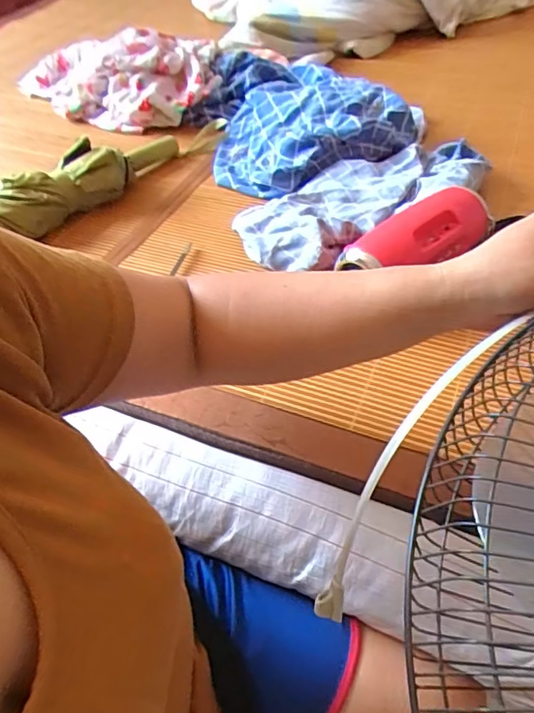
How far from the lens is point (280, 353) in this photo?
1.252 ft

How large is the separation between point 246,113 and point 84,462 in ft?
2.590

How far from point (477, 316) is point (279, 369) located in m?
0.143

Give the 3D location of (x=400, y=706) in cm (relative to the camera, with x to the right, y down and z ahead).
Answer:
(11.5, 30.2, 45.1)

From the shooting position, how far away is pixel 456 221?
1.879ft

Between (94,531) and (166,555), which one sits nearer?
(94,531)

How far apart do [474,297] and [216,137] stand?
684 mm

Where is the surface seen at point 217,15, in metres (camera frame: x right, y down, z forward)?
(-0.126, -0.876, 1.342)

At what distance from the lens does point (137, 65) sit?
0.932m

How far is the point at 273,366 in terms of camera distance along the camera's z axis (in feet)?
1.282

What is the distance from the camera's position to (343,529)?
1.465ft

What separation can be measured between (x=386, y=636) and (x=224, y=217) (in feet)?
1.762

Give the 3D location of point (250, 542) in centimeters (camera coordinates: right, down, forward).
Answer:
(-1.5, 17.0, 47.6)

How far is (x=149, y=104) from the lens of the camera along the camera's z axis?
90.9cm

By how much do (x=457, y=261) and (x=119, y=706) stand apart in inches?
12.16

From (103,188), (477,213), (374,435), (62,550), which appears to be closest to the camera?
(62,550)

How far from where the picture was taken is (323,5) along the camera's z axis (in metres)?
1.180

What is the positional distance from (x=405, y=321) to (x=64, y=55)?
43.49 inches

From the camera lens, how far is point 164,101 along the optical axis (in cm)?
91.0

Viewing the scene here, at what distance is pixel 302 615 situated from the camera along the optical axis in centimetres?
49.6

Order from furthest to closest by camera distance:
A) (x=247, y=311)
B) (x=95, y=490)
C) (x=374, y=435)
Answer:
(x=374, y=435) → (x=247, y=311) → (x=95, y=490)

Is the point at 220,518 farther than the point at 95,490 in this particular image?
Yes

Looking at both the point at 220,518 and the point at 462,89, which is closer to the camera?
the point at 220,518
